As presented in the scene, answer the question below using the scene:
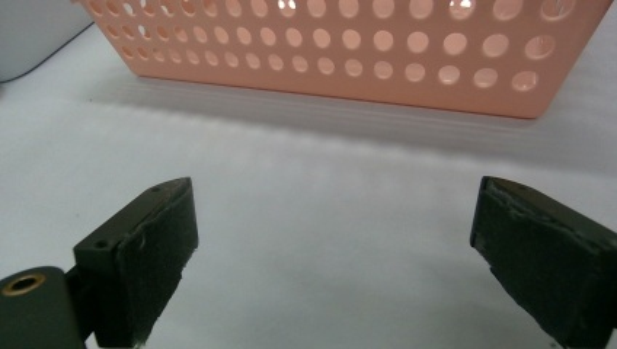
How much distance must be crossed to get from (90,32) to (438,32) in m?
0.345

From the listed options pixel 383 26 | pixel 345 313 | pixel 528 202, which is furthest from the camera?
pixel 383 26

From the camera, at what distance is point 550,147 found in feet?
0.447

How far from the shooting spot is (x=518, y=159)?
0.135 meters

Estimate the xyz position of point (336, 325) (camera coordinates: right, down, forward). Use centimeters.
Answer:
(1.0, 5.1, 10.6)

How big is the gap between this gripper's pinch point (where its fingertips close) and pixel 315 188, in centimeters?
3.3

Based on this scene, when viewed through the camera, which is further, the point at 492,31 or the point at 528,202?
the point at 492,31

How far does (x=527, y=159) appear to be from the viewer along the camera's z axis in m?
0.134

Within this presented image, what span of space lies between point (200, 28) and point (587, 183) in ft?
0.647

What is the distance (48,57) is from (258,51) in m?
0.253

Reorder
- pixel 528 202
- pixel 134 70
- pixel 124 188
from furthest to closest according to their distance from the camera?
pixel 134 70
pixel 124 188
pixel 528 202

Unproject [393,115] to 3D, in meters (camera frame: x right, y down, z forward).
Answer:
(0.045, -0.031, 0.166)

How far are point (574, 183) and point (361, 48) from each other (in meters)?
0.105

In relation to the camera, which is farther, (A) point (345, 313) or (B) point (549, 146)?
(B) point (549, 146)

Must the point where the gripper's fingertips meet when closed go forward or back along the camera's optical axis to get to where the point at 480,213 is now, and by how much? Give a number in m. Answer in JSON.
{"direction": "back", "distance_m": 0.027}

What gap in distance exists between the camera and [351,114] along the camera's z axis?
6.78 inches

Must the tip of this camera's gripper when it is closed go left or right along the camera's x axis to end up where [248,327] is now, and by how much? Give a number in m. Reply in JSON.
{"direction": "left", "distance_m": 0.030}

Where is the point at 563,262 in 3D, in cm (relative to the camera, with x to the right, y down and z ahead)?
(5.0, 1.7, 6.2)

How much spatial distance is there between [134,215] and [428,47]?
5.09 inches

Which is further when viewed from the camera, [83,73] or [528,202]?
[83,73]

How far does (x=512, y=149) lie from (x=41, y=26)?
38.2 centimetres

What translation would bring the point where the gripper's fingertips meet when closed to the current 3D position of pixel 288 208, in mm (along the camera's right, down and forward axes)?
(-17, 9, 28)

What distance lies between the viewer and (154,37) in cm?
19.6

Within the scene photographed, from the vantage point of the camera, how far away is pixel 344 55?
155mm

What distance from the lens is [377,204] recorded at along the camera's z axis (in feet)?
0.437

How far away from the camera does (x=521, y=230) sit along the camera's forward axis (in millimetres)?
72

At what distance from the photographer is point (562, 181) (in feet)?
0.411
